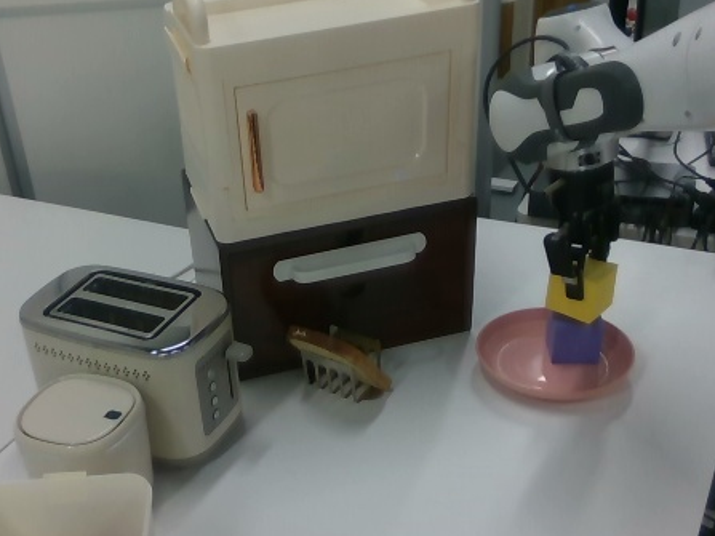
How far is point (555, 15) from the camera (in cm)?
106.6
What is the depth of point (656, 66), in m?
0.813
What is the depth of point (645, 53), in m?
0.825
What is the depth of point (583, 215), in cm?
118.0
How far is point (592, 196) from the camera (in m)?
1.152
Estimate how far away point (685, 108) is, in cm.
80.2
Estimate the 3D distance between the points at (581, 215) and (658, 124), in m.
0.345
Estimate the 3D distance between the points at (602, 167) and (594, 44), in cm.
17.3
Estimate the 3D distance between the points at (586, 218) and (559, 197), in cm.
4.6
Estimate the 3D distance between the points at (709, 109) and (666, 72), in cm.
5.2
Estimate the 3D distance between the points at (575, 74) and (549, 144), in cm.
11.2
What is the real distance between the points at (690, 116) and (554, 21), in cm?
30.4
